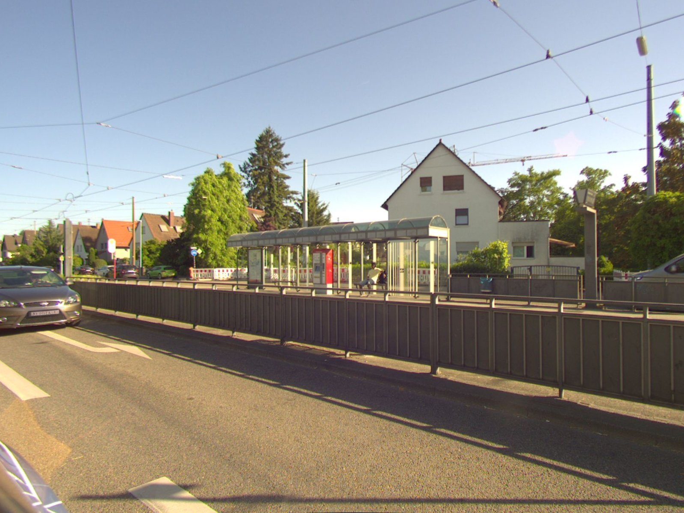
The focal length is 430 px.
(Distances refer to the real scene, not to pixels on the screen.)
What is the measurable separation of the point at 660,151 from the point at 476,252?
1342 cm

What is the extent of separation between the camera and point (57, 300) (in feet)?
34.0

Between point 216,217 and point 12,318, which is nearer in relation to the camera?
point 12,318

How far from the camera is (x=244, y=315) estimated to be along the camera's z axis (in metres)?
7.62

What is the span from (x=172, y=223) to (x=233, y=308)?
240ft

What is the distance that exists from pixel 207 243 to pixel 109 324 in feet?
115

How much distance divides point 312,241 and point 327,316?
12232 mm

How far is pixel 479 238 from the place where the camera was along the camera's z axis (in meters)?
34.8

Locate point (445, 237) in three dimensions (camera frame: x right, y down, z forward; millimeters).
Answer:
(3716, -681, 15162)

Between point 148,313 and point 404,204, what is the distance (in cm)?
2894

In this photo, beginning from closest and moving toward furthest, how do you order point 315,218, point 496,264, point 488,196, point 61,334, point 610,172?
point 61,334, point 496,264, point 488,196, point 610,172, point 315,218

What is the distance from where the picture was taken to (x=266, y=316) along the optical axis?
7.22m

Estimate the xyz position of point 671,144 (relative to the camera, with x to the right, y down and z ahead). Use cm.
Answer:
(1793, -590, 2255)

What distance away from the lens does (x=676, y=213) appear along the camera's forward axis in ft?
59.1

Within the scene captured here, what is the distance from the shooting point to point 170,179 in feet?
121

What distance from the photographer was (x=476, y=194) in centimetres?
3499

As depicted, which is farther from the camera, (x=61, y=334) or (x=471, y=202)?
(x=471, y=202)

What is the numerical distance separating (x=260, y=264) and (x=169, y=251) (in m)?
32.3

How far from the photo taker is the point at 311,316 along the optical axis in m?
6.44

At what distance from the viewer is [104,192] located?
71.7 feet

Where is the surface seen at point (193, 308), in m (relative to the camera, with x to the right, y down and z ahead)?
(-3.03, 1.03, 8.83)

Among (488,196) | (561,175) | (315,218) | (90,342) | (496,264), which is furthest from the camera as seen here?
(315,218)

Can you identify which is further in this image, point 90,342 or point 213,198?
point 213,198
